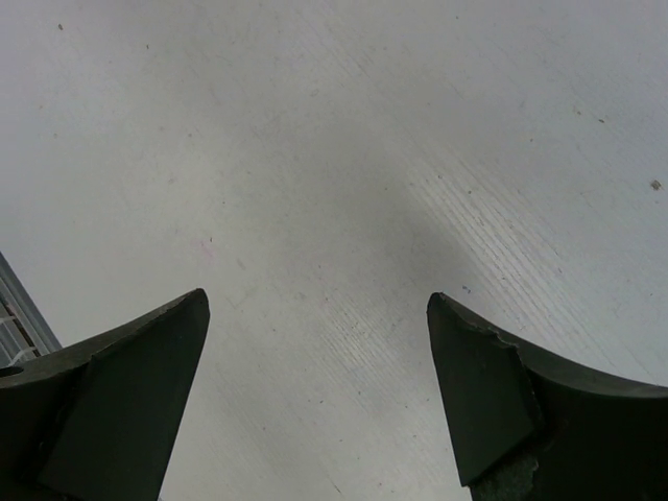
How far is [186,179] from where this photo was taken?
1.188 ft

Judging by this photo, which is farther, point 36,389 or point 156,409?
point 156,409

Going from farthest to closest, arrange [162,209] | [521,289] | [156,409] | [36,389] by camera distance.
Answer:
[162,209]
[521,289]
[156,409]
[36,389]

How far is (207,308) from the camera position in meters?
0.153

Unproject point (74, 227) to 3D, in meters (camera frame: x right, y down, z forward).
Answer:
(-0.255, -0.029, 0.398)

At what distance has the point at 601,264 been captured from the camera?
277 millimetres

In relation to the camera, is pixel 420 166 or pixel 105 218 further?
pixel 105 218

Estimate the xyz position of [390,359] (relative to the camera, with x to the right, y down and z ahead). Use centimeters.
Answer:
(4.4, 8.0, 31.8)

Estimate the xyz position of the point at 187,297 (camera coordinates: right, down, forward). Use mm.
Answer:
(-48, 13, 133)

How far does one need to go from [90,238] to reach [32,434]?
382mm

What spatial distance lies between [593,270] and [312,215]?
20.7 cm

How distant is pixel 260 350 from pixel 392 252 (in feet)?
0.460

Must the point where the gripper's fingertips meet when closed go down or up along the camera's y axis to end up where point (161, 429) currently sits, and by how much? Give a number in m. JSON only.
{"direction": "down", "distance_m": 0.030}

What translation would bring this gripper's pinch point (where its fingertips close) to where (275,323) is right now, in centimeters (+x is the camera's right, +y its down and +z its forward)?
(-4.3, 3.9, 19.4)

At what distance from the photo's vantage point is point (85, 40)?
388 mm

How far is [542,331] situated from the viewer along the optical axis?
28.8 centimetres

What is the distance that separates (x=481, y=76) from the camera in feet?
0.963

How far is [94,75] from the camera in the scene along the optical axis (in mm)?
386

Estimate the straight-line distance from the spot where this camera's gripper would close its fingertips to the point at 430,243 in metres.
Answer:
0.178

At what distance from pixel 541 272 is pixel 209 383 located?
287mm

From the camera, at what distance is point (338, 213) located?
0.326 m

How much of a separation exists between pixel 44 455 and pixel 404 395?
28.0cm

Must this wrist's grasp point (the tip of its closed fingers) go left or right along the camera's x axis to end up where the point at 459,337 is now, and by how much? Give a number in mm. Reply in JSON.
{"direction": "right", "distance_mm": 41}

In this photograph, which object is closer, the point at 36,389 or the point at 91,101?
the point at 36,389

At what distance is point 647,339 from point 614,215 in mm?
86

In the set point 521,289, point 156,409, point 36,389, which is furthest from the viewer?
point 521,289

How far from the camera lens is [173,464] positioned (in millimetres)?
376
